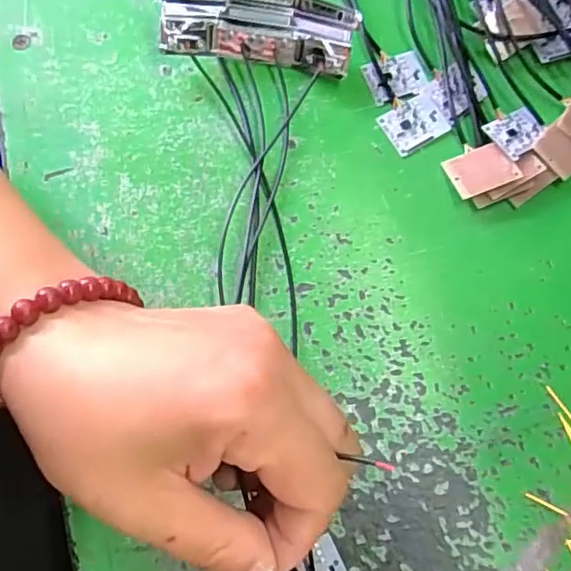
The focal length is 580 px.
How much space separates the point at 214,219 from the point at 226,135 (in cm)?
4.7

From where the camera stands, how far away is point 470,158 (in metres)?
0.300

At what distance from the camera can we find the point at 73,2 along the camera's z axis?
0.316 m

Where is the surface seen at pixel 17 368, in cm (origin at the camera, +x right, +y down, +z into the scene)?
(-8.2, 2.5, 17.8)

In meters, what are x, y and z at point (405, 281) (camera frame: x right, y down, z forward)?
(0.059, -0.002, 0.285)

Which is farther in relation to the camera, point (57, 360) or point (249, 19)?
point (249, 19)

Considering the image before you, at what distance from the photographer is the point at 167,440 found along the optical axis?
0.163 metres

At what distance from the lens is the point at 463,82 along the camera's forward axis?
31.3cm

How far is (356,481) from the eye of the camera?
0.262 metres

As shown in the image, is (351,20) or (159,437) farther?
(351,20)

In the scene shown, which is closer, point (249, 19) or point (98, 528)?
point (98, 528)

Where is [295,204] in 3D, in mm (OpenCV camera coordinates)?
(5, -41, 292)

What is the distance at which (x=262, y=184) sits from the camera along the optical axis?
0.952 feet

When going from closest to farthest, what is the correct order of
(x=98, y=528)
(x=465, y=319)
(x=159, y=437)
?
(x=159, y=437)
(x=98, y=528)
(x=465, y=319)

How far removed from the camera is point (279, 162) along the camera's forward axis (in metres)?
0.294

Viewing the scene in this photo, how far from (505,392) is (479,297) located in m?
0.047

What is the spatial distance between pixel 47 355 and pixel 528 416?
21.3cm

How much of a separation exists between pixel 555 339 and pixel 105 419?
218 millimetres

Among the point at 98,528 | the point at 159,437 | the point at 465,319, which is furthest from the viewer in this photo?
the point at 465,319

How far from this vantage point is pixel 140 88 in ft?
1.005

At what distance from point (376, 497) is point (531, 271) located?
0.134 m

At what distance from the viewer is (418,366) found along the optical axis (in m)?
0.275

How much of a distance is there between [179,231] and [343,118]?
10.5 centimetres
